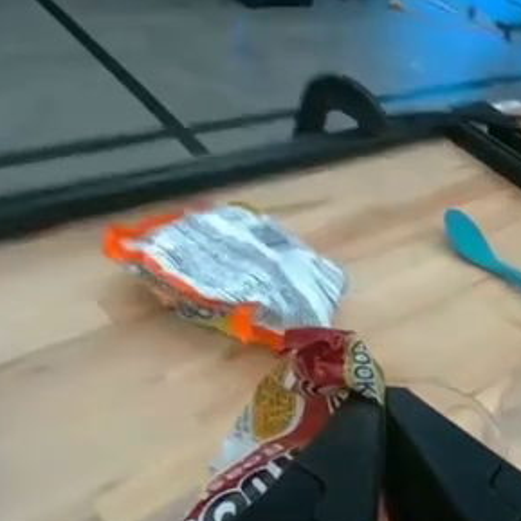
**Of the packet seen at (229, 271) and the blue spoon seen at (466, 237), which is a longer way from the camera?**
That would be the blue spoon.

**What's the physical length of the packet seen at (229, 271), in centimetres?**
Roughly 13.6 centimetres.

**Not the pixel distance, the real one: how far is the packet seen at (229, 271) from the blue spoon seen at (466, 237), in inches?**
Looks like 8.7 inches.

